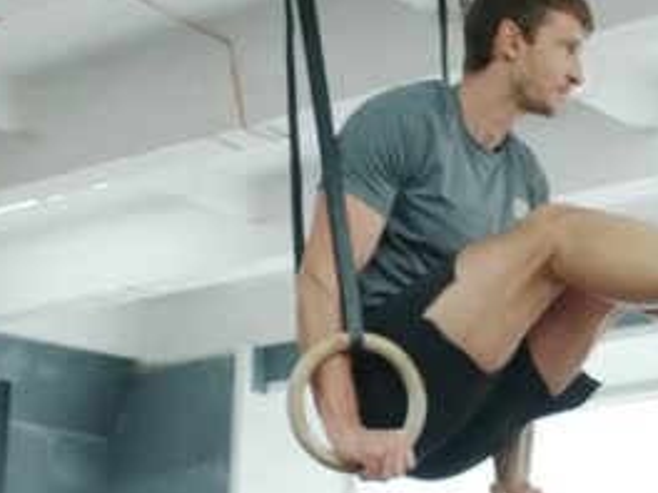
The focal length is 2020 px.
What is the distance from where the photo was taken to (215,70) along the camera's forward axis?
6.55m

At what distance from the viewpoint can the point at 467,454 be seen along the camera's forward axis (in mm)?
3338

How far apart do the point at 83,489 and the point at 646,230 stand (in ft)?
22.0

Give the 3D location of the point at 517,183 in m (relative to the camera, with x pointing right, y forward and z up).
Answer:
(0.32, 3.39, 0.11)

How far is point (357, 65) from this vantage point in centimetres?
620

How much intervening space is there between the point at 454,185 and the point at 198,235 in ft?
17.1

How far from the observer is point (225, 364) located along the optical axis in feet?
30.4

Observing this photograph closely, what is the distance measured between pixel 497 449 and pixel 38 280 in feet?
17.8

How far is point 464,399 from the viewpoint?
10.1 feet

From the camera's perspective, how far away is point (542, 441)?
9.10 meters

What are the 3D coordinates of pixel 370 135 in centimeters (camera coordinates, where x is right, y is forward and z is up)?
(6, 316, 17)

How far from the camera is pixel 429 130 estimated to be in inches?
126

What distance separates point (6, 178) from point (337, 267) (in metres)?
4.58

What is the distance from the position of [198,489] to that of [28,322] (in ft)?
3.50

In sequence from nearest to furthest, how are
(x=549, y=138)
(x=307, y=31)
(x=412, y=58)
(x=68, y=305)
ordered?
1. (x=307, y=31)
2. (x=412, y=58)
3. (x=549, y=138)
4. (x=68, y=305)

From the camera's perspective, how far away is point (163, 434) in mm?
9396

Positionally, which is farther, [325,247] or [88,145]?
[88,145]

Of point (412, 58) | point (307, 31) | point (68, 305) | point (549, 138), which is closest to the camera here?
point (307, 31)

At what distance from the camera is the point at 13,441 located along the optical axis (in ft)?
29.5

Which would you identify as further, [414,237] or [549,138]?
[549,138]

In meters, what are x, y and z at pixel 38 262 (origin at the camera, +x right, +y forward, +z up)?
(-1.24, 8.80, -0.07)

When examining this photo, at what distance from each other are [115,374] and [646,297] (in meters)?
6.85
